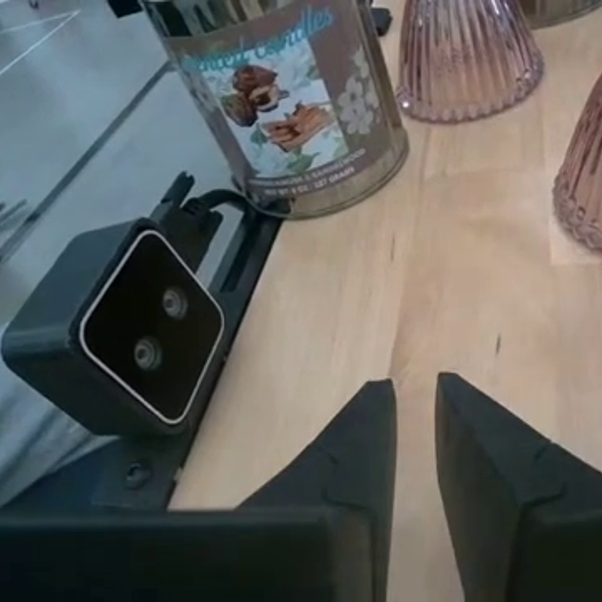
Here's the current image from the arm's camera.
fingertip approach offset of the printed tin at (x=280, y=84) ... 10.3 centimetres
the printed tin at (x=280, y=84) L-R distance from jaws ... 4.0 centimetres left
